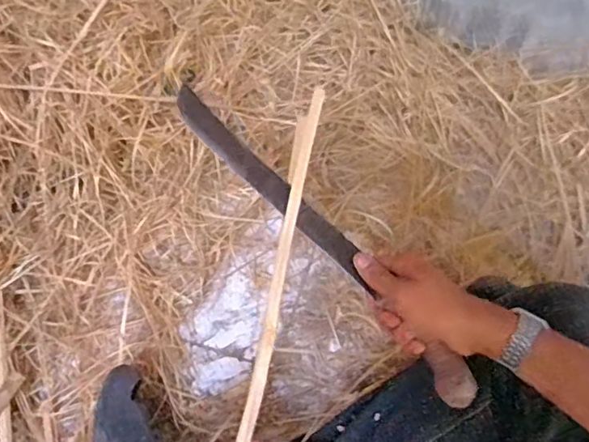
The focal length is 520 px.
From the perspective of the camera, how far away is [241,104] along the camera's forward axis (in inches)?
33.72

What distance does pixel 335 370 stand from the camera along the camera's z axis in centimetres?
70.4

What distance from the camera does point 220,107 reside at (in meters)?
0.85

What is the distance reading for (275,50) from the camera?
872mm

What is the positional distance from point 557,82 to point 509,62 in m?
0.09

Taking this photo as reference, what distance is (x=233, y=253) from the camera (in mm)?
779

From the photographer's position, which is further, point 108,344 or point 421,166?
point 421,166

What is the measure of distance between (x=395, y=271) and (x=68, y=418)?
1.571 feet

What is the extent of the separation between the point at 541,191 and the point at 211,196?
1.621ft

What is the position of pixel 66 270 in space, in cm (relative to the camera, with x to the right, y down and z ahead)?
(-33.7, 7.4, 76.9)

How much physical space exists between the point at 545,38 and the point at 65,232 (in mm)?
807

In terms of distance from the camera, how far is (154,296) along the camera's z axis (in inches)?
29.06

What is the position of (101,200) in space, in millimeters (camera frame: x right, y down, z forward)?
(-293, -31, 790)

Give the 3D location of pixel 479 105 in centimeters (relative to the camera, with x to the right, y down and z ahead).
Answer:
(29.8, -18.6, 85.0)

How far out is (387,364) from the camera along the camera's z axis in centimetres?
69.1

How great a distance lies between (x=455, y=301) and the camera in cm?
47.0

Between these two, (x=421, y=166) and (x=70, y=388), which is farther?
(x=421, y=166)

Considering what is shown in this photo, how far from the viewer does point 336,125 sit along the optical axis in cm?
85.5

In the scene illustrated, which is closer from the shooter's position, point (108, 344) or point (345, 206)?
point (108, 344)

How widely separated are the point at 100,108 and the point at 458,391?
2.013 feet

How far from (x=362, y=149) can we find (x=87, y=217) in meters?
0.44
